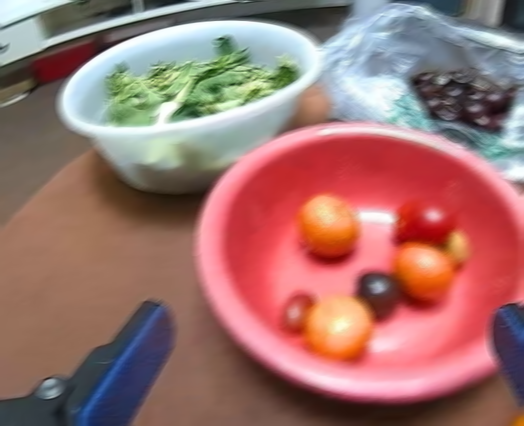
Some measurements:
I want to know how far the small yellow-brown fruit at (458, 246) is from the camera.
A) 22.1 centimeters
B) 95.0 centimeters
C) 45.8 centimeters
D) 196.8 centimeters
A
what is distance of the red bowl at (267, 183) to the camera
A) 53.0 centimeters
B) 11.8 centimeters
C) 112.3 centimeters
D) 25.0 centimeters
D
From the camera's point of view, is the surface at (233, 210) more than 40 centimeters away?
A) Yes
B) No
B
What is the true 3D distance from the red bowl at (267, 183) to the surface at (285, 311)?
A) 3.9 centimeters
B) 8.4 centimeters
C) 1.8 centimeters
B
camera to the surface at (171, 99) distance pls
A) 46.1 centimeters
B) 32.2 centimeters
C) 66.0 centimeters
B
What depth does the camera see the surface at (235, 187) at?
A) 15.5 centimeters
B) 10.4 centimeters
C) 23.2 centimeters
C
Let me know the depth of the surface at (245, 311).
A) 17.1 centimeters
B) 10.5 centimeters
A
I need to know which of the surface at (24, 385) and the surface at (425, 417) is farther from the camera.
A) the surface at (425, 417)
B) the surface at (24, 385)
B
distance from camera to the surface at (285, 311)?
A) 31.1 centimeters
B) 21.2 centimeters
B
